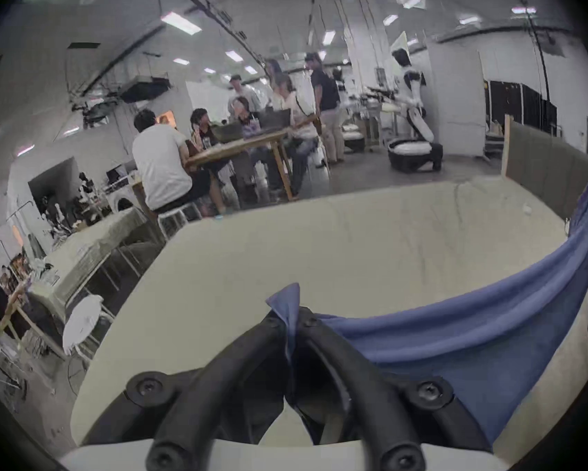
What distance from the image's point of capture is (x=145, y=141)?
1101 mm

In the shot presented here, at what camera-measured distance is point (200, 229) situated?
35.79 inches

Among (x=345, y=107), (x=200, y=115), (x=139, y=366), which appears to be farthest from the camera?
(x=345, y=107)

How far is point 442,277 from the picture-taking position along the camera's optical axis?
0.407 metres

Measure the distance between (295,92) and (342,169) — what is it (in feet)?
4.103

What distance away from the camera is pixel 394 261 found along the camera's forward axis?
1.636ft

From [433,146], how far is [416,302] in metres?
2.373

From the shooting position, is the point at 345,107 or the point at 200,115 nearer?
the point at 200,115

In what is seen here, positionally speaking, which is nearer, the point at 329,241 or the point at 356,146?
the point at 329,241

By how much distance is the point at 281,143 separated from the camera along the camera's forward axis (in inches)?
79.57

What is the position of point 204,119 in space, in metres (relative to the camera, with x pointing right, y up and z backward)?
(-1.132, 1.466, -2.041)

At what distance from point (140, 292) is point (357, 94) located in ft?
12.240

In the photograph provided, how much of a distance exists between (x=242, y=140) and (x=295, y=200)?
32.00 inches

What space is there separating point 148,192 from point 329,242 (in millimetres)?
1402

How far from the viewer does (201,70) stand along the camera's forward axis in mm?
4753

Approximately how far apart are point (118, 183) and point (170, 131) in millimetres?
1205

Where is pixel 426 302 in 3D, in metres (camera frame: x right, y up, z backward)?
(0.305, -0.157, -0.371)

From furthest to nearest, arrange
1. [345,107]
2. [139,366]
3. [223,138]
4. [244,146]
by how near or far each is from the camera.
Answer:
[345,107] → [223,138] → [244,146] → [139,366]

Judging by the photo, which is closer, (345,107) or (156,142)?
(156,142)

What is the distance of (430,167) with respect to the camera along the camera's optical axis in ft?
6.444

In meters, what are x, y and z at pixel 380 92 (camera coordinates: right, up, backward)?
(0.945, 1.516, -1.606)

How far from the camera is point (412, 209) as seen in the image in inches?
26.66

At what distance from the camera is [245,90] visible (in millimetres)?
2381
